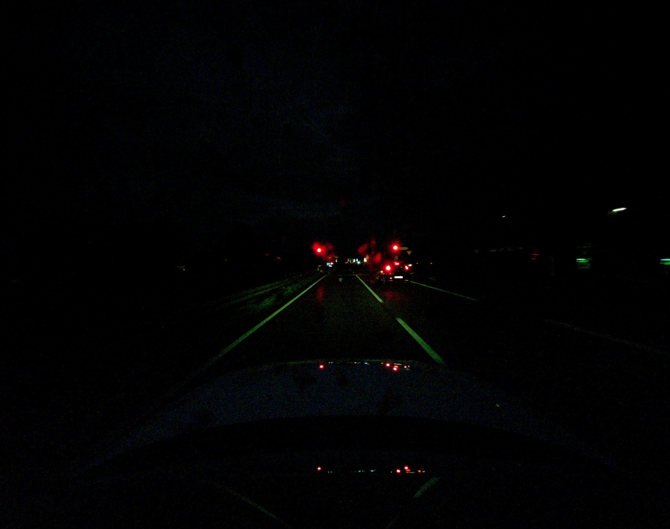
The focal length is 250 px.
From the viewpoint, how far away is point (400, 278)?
15.3m

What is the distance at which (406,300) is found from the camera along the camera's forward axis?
970 centimetres

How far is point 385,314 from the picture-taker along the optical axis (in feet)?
23.5

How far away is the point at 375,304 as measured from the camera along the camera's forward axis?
8.82 metres

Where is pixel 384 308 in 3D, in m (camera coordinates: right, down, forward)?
(1.48, 1.46, 8.20)

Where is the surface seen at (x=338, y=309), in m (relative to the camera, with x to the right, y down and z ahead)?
(-0.04, 1.48, 8.09)

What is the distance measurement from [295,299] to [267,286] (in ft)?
4.05

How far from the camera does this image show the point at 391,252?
1372 inches

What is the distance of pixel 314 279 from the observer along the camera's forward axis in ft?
69.5

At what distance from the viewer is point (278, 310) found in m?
8.06

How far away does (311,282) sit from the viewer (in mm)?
18335

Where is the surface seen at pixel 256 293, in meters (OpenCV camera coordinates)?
(-2.91, 1.05, 8.73)

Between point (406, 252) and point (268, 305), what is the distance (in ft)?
95.4

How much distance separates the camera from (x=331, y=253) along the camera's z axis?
6010 centimetres
